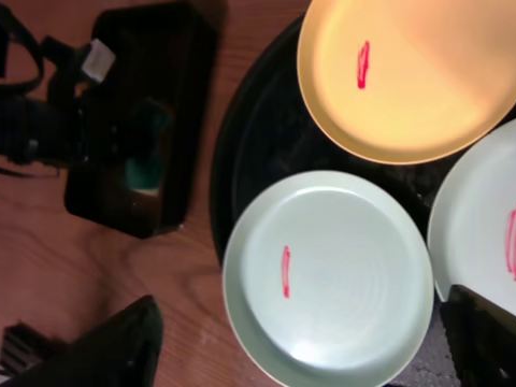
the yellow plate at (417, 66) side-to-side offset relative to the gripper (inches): right 3.9
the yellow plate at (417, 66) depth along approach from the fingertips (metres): 0.228
